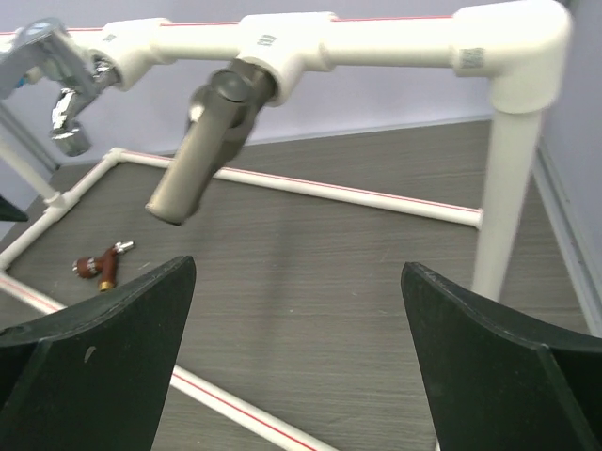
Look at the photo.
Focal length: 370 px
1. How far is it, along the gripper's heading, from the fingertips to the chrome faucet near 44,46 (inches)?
6.1 in
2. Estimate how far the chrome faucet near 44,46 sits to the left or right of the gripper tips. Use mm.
Left 162 mm
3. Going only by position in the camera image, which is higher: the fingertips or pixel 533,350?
The fingertips
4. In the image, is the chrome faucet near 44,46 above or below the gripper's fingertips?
Above
